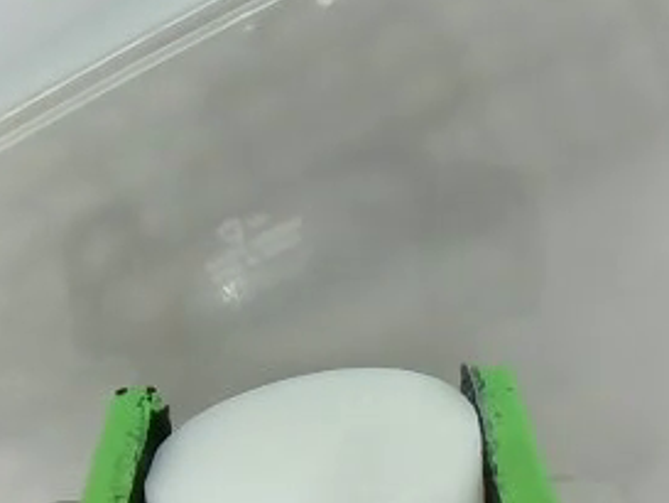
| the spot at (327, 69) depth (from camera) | 0.143 metres |
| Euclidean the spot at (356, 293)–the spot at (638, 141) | 0.057 metres |
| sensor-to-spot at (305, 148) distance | 0.148 metres |
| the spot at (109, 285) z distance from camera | 0.155 metres |
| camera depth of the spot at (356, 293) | 0.159 metres |
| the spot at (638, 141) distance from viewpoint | 0.151 metres |
